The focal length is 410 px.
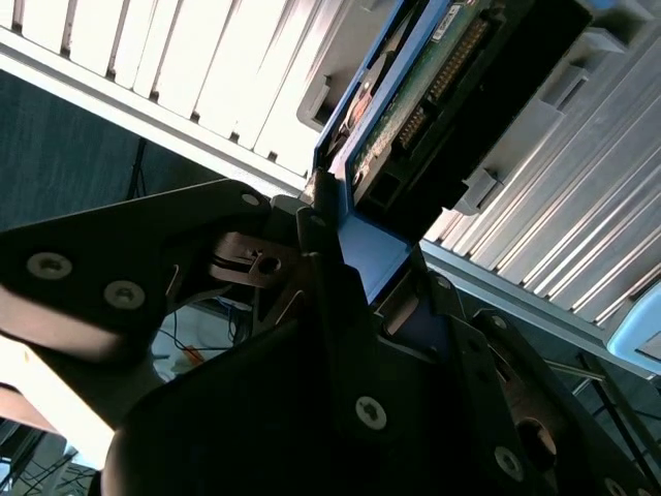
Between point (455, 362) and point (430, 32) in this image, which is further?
point (430, 32)

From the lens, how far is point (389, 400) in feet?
0.23

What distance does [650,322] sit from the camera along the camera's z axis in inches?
17.47

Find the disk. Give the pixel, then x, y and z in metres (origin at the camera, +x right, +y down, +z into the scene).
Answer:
(434, 93), at (0.028, -0.041, 0.109)

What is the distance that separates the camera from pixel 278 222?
0.371 feet

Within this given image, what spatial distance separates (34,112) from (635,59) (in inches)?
55.17

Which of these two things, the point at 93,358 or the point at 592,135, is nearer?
the point at 93,358

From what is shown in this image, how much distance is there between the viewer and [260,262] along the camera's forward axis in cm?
10.8

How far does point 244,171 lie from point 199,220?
32.6cm

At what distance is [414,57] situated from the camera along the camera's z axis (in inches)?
5.47

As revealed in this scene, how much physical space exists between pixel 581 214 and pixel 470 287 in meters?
0.14

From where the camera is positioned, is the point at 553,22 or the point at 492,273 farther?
the point at 492,273

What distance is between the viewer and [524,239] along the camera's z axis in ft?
1.45

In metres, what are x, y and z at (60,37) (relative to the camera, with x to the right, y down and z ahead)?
(-0.230, -0.178, 0.347)

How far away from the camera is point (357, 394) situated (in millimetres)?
67

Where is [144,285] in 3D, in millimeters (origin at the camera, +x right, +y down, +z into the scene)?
(-33, 7, 73)

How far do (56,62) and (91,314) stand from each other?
0.40 m

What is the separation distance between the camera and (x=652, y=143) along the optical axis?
38.4 cm
